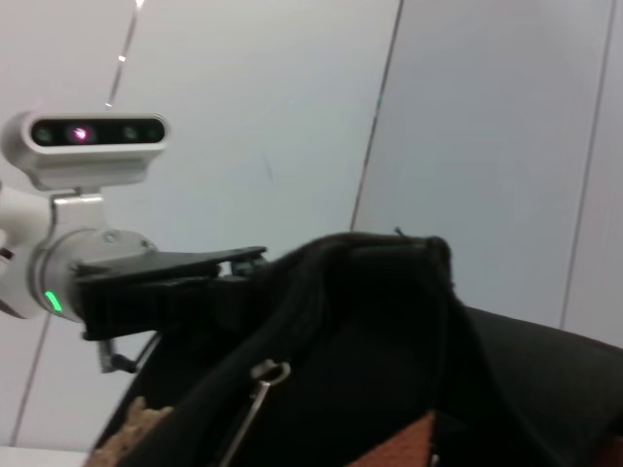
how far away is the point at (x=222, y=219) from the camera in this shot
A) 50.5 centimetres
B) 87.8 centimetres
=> B) 87.8 centimetres
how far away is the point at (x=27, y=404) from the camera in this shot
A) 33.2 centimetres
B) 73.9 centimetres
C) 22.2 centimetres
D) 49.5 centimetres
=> B) 73.9 centimetres
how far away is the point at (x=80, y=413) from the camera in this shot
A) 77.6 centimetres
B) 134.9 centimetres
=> A) 77.6 centimetres
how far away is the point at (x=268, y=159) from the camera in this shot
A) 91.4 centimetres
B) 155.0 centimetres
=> A) 91.4 centimetres
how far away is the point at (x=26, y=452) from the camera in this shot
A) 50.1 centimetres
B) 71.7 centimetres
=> B) 71.7 centimetres
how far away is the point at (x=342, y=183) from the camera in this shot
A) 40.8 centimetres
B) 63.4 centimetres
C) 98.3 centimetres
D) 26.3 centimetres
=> C) 98.3 centimetres
